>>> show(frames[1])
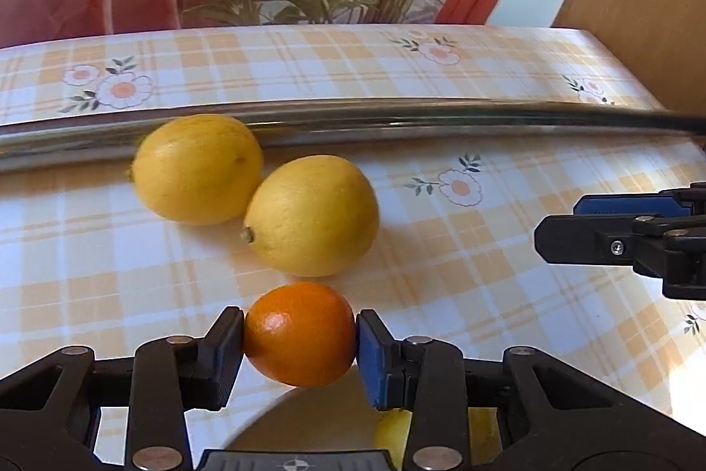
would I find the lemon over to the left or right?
left
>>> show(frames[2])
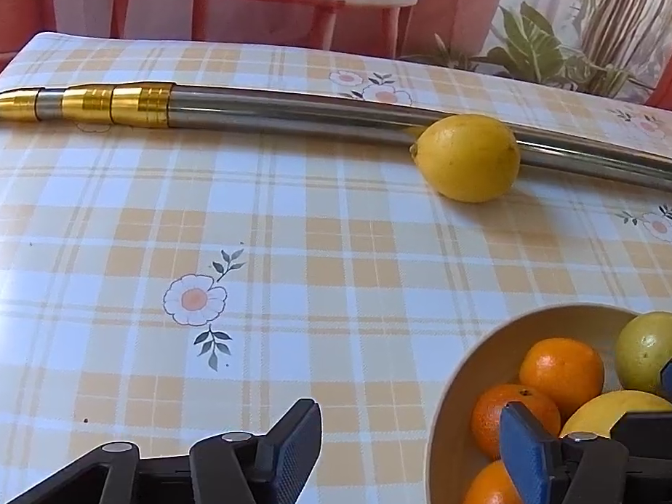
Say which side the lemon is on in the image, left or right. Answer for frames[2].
right
